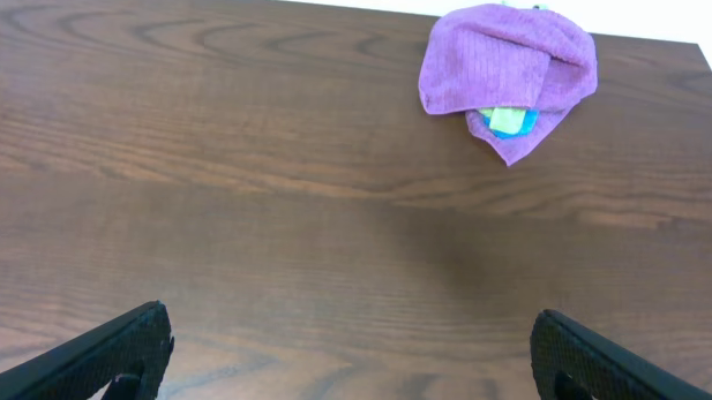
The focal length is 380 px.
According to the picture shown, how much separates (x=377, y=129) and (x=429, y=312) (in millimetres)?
236

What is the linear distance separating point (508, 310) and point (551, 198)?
155 millimetres

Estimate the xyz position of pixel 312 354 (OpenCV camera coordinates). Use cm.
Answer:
(-4.2, 14.9, 36.0)

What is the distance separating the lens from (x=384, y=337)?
37.2cm

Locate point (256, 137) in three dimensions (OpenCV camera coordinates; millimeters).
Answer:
(-125, -79, 470)

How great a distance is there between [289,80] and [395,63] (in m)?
0.156

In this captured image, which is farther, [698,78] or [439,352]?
[698,78]

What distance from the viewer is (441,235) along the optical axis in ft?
1.398

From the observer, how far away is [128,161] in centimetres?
44.2

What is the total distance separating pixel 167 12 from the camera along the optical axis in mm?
565

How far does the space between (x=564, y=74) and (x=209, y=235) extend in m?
0.463

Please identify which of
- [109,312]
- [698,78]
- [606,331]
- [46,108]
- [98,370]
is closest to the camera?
[98,370]

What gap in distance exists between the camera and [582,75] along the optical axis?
1.502ft

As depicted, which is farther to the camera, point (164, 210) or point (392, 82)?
point (392, 82)

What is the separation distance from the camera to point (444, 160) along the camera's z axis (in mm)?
473

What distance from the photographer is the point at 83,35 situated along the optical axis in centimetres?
53.1

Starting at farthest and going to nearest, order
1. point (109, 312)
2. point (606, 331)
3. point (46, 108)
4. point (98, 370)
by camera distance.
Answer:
point (46, 108), point (606, 331), point (109, 312), point (98, 370)

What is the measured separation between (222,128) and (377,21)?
11.89 inches

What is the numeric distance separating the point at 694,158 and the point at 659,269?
188mm

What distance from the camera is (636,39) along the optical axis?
0.610 m

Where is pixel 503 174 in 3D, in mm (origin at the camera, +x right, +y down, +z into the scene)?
(184, -32, 470)

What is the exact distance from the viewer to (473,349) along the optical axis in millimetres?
373
